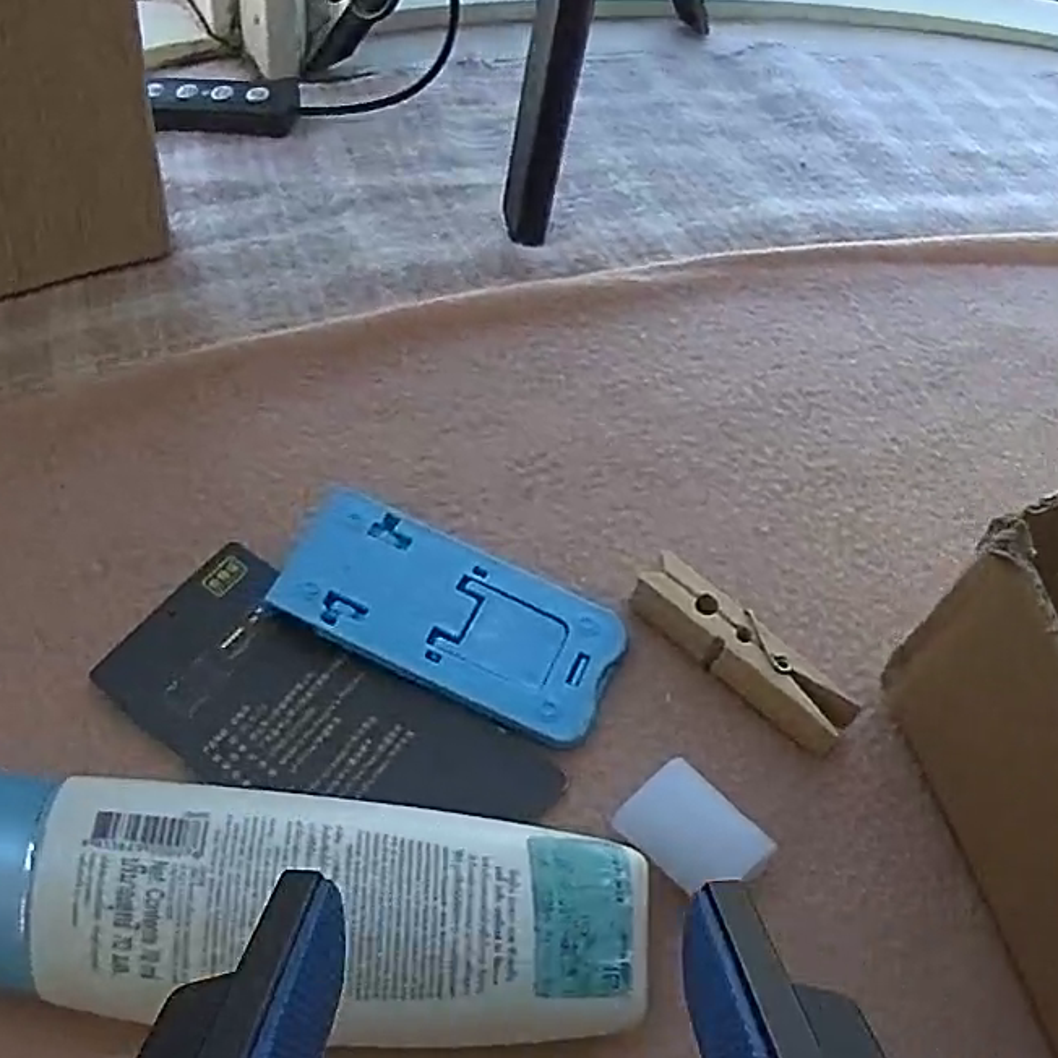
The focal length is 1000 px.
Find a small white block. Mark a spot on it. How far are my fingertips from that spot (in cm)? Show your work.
Where the fingertips would meet: at (513, 897), depth ≈ 13.1 cm
Small white block: at (688, 828), depth ≈ 20.0 cm
Forward = object depth − fingertip depth = 20.0 − 13.1 = 6.9 cm
Right of the fingertips ≈ 3.6 cm
Down from the fingertips ≈ 0.4 cm
Total distance = √(forward² + right² + down²) = √(6.9² + 3.6² + 0.4²) = 7.8 cm
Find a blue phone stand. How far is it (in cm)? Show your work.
Position in the image: (451, 615)
Edges: (294, 543), (604, 689)
Span in the image = √((604 − 294)² + (689 − 543)²) = 343 px
Real span ≈ 7.8 cm
Depth = focal length × real span ÷ span in the image = 1000 × 7.8 ÷ 343 = 22.7 cm
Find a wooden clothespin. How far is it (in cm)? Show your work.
Position in the image: (745, 653)
Edges: (640, 571), (839, 733)
Span in the image = √((839 − 640)² + (733 − 571)²) = 257 px
Real span ≈ 5.8 cm
Depth = focal length × real span ÷ span in the image = 1000 × 5.8 ÷ 257 = 22.6 cm
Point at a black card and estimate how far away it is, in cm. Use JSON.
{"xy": [313, 721], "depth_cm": 21.3}
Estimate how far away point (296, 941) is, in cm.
10.2
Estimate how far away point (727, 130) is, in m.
0.353
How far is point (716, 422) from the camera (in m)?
0.268
